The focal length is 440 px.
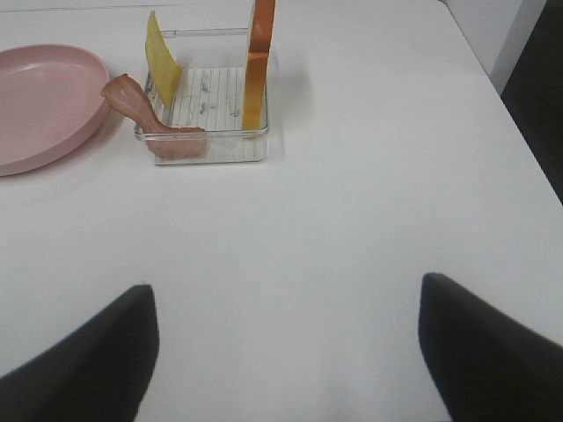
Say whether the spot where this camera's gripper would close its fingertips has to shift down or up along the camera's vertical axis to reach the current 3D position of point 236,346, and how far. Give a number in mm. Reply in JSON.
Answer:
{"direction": "down", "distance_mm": 86}

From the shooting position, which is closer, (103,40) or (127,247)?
(127,247)

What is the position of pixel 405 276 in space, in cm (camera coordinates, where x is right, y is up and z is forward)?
(10.6, -7.0, 38.0)

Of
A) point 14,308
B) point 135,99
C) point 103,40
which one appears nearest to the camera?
point 14,308

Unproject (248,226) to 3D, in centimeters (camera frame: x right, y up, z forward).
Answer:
(-3.2, -2.9, 41.4)

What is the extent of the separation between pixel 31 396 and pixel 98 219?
1.232ft

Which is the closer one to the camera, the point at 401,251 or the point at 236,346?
the point at 236,346

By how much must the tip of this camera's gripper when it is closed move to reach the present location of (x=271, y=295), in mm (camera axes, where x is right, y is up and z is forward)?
(-9, -53, 249)

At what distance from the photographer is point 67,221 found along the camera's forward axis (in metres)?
0.419

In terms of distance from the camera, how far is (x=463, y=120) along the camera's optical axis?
1.655 ft

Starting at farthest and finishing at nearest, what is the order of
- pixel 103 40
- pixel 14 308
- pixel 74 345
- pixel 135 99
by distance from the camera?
pixel 103 40 > pixel 135 99 > pixel 14 308 > pixel 74 345

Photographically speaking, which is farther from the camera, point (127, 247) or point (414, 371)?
point (127, 247)

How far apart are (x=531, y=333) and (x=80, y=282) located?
36.8 cm

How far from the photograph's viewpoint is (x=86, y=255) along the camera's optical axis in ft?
1.295

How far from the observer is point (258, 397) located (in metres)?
0.320

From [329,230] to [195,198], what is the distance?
0.135m

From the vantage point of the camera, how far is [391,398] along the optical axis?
1.046 ft

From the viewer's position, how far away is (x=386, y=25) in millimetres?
628

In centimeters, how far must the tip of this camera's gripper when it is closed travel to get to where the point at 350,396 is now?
23.5

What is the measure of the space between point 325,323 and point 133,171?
250 mm

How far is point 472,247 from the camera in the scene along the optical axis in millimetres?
399

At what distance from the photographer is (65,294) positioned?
0.371 m

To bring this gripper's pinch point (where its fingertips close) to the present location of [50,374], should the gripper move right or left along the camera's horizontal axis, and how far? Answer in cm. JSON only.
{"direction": "left", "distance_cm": 4.0}

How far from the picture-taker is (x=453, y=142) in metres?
0.482

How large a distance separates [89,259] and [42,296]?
0.045 metres

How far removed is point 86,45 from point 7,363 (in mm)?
427

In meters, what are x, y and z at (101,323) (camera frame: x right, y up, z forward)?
(-0.038, -0.027, 0.094)
